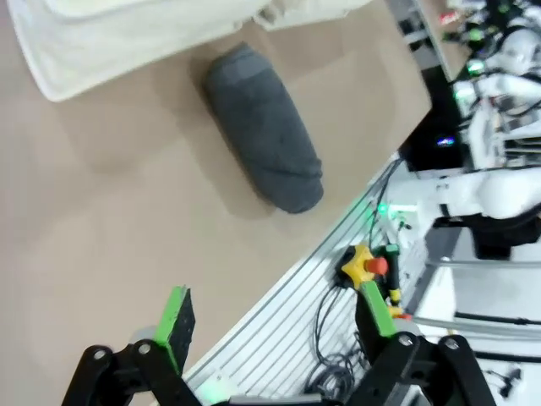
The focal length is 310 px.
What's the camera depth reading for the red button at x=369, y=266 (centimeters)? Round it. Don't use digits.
Sixty-six centimetres.
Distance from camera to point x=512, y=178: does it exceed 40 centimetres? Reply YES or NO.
YES.
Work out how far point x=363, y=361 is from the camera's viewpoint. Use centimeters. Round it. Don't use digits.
Seventy-five centimetres.
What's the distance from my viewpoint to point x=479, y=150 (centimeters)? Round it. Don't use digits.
One hundred sixty-six centimetres.
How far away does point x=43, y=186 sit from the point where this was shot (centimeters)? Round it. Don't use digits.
Twenty-three centimetres.
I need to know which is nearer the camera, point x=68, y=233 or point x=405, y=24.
Point x=68, y=233.
